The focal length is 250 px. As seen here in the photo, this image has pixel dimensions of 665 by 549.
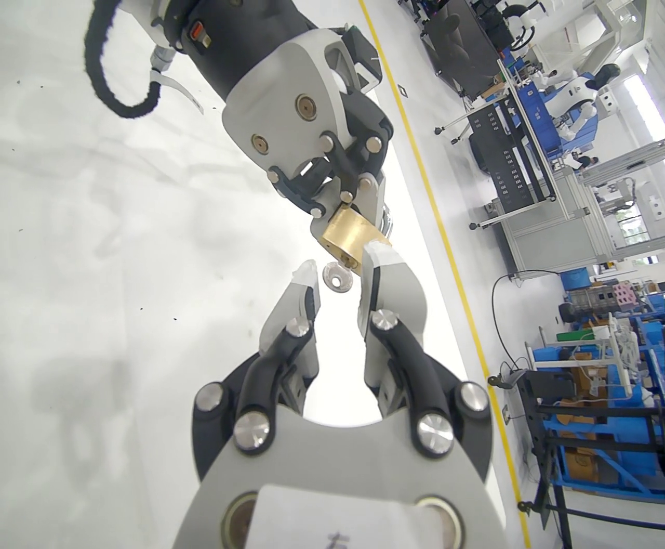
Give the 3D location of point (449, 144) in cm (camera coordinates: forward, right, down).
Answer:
(288.1, 133.0, -142.4)

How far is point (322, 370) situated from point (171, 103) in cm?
34.5

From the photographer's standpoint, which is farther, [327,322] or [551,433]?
[551,433]

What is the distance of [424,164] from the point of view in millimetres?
2270

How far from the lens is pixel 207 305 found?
0.752 feet

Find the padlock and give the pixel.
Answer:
(350, 237)

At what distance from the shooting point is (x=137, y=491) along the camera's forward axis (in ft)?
0.536

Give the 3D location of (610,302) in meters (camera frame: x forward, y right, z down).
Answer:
(3.914, 4.633, 0.639)

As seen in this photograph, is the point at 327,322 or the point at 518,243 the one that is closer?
the point at 327,322

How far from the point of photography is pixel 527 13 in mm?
2893

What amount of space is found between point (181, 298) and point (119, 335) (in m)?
0.053

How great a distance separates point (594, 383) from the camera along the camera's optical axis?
6.735 ft

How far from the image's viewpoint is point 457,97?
3872 mm

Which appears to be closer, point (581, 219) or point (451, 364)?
point (451, 364)

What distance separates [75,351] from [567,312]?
5.464 metres

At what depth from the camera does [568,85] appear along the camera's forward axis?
228.8 centimetres

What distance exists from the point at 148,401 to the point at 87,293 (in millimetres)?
98

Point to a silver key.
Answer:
(336, 275)

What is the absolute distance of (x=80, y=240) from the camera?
7.38 inches
